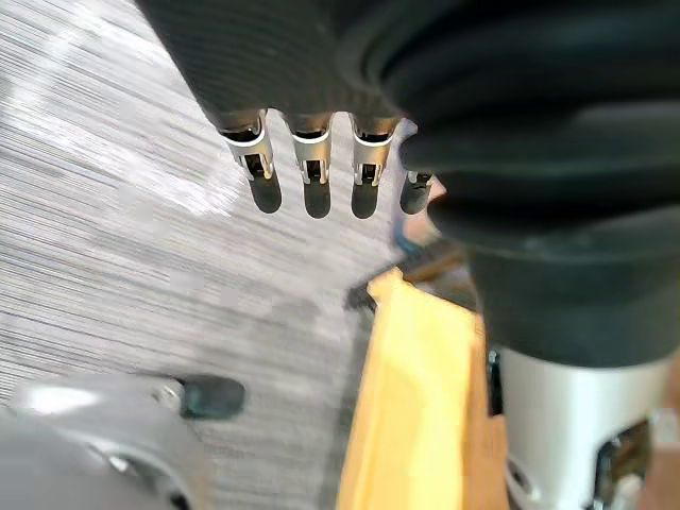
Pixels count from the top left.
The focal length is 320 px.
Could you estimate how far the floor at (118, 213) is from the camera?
0.518 metres
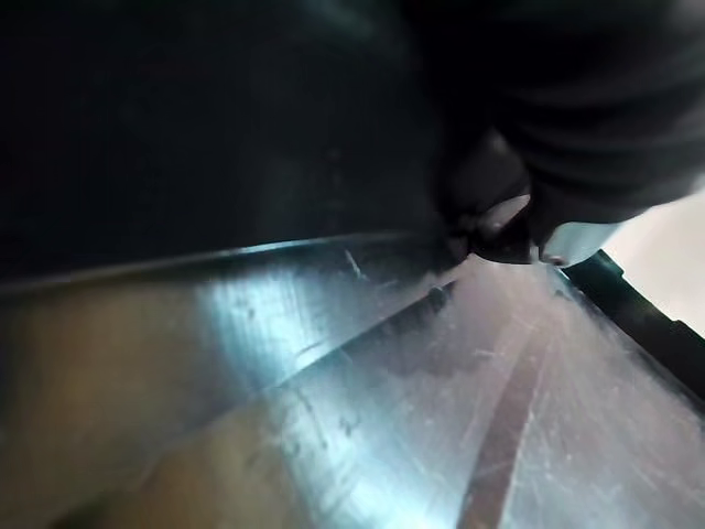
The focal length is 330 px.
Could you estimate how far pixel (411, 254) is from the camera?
0.100 metres
